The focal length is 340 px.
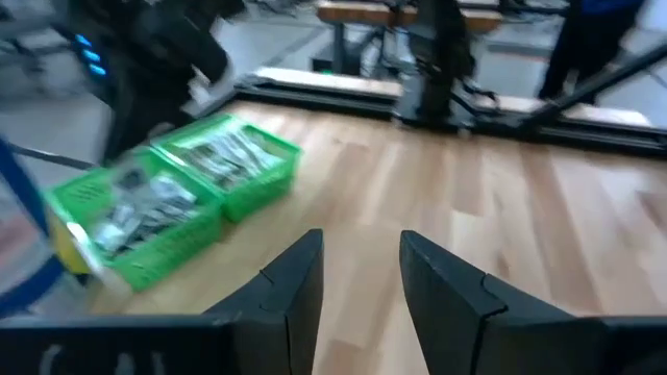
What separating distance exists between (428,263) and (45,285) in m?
0.299

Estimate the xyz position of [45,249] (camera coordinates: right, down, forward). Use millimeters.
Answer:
(-216, 44, 248)

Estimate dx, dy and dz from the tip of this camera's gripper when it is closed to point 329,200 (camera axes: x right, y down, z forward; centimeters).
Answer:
(-1.7, -0.7, 30.2)

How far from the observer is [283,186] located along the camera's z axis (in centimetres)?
41.1

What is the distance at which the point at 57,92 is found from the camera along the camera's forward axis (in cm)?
285.2

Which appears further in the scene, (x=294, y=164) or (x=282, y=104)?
(x=282, y=104)

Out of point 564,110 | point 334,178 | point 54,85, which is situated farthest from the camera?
point 54,85

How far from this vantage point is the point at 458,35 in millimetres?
466

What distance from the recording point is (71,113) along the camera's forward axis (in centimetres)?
255.1

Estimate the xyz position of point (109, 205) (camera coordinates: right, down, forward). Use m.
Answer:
(-0.256, 0.017, 0.380)

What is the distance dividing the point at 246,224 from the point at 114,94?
0.584 feet

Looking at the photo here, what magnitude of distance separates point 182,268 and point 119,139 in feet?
0.445

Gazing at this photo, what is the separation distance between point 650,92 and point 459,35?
300.5 centimetres

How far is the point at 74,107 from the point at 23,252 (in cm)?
310.7

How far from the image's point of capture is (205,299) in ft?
0.990

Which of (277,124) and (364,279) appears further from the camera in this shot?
(277,124)

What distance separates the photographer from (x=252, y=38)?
4166 mm

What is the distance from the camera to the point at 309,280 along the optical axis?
0.076m

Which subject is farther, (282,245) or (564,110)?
(564,110)

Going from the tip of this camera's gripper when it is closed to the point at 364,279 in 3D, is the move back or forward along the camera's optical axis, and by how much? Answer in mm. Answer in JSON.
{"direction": "forward", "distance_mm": 211}

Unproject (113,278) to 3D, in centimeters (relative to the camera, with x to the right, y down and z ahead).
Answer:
(-21.0, 8.3, 31.6)

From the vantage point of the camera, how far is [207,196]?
338 millimetres

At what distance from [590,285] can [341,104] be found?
0.437 metres

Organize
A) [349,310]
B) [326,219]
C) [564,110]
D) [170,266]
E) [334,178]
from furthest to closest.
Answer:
[564,110] → [334,178] → [326,219] → [170,266] → [349,310]

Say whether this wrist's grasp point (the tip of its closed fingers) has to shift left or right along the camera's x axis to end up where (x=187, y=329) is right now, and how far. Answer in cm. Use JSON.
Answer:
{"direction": "left", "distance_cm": 2.5}

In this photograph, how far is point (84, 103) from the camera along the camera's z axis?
2.691 meters

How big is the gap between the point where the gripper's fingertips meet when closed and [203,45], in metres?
0.211
